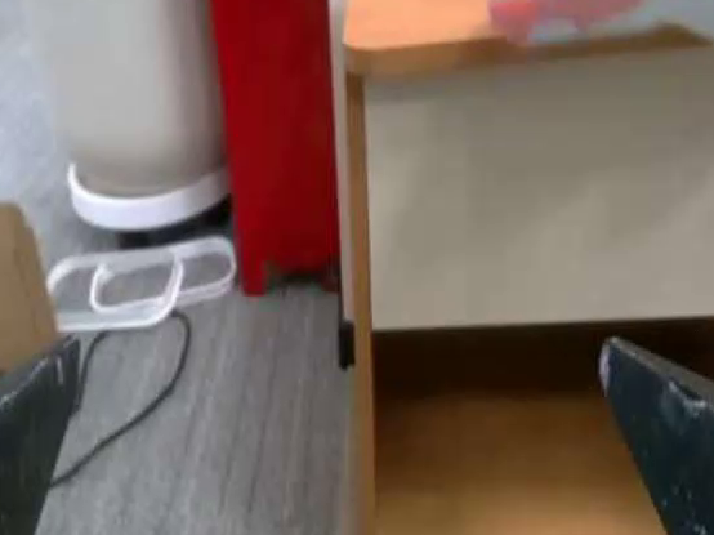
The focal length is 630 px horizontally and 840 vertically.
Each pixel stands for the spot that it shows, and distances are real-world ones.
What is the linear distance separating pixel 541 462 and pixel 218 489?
1.220ft

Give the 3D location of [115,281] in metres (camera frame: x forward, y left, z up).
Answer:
(1.057, 0.422, -0.017)

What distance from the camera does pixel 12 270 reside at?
31.76 inches

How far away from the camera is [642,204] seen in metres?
0.436

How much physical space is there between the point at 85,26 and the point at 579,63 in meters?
0.797

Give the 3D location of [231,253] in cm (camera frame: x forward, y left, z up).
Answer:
(110.6, 22.5, 1.9)

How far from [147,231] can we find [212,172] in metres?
0.156

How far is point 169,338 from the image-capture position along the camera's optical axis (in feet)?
3.145

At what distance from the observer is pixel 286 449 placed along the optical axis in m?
0.789

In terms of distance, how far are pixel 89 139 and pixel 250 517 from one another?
593 mm

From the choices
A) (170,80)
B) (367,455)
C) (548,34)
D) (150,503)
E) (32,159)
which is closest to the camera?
(548,34)

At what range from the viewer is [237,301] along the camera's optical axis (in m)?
1.025

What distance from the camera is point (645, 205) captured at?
17.21 inches

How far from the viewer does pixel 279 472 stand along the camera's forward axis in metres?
0.765

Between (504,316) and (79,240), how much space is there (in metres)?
0.966

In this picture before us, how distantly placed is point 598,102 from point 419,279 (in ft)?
0.459

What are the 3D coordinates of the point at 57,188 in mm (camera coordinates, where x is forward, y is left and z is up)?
(1361, 675, 135)

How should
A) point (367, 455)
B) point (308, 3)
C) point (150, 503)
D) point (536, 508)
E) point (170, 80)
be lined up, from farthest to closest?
point (170, 80), point (308, 3), point (150, 503), point (536, 508), point (367, 455)

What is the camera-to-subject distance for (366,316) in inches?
18.61

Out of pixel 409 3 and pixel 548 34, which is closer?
pixel 548 34

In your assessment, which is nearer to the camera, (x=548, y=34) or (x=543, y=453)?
(x=548, y=34)

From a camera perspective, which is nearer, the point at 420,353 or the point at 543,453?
the point at 543,453

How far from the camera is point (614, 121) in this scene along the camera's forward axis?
41.3 centimetres
